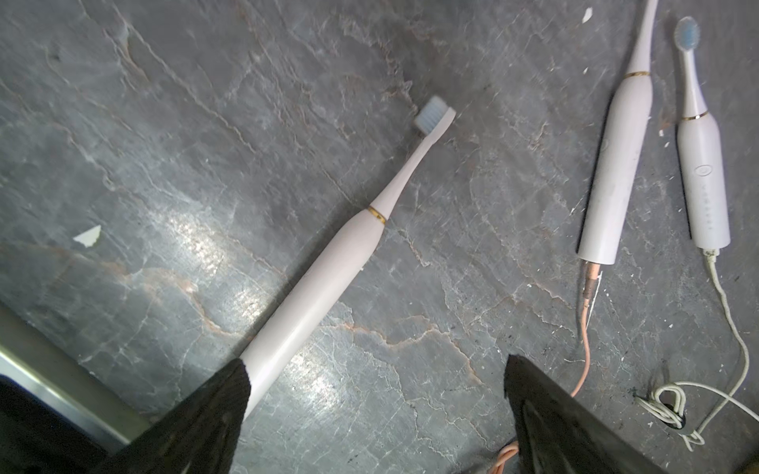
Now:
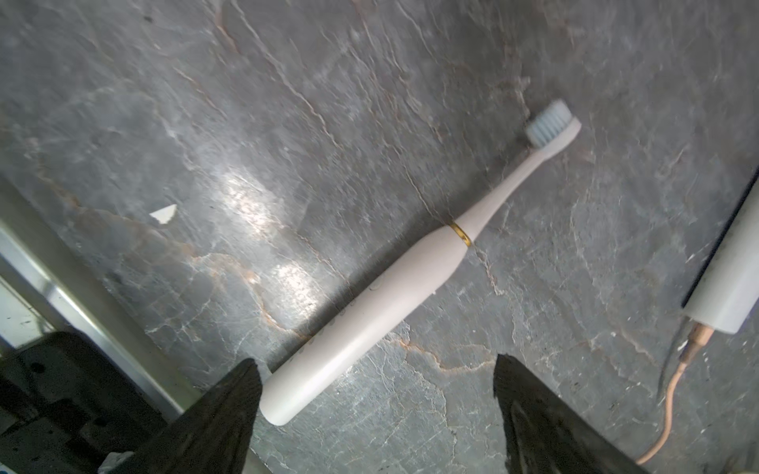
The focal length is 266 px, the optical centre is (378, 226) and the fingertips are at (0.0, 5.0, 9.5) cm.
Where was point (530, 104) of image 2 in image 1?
[416, 101]
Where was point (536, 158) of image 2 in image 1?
[426, 143]
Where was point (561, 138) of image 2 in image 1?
[441, 125]
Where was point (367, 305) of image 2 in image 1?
[302, 291]
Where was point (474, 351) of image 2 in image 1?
[415, 322]
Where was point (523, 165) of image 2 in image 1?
[417, 150]
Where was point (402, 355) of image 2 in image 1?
[349, 338]
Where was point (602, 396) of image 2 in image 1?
[534, 343]
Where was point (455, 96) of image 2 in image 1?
[353, 101]
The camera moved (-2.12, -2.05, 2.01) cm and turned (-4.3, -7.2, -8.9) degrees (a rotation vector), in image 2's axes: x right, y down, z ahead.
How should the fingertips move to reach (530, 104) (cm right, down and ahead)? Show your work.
In image 1: (416, 101)
Lens distortion: small
Without the rotation = (416, 101) rotated by (4.3, 7.2, 8.9) degrees = (475, 82)
Parallax in x = 475 - 530 = -55 px
Pixels from centre = 475 - 378 = 97 px
Depth = (focal length * move right - pixels from centre * move ahead) / parallax = (266 * (-2.12) - 97 * 2.01) / (-55) = (-563.92 - 194.97) / (-55) = -758.89 / (-55) = 13.8 cm
Right of the camera ≈ 7.9 cm
Down from the camera ≈ -6.0 cm
From the fingertips = (right, down, depth) - fingertips = (7.9, -6.0, 13.8) - (0.0, 5.0, 9.5) = (7.9, -11.0, 4.3) cm
Between the fingers? no
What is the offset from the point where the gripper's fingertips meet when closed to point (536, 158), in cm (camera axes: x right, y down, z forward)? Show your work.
In image 1: (426, 143)
Lens distortion: small
Without the rotation = (426, 143) rotated by (4.3, 7.2, 8.9) degrees = (478, 129)
Parallax in x = 478 - 536 = -58 px
Pixels from centre = 478 - 378 = 100 px
Depth = (focal length * move right - pixels from centre * move ahead) / parallax = (266 * (-2.12) - 100 * 2.01) / (-58) = (-563.92 - 201) / (-58) = -764.92 / (-58) = 13.2 cm
Right of the camera ≈ 7.9 cm
Down from the camera ≈ -3.2 cm
From the fingertips = (right, down, depth) - fingertips = (7.9, -3.2, 13.2) - (0.0, 5.0, 9.5) = (7.9, -8.2, 3.7) cm
Between the fingers? no
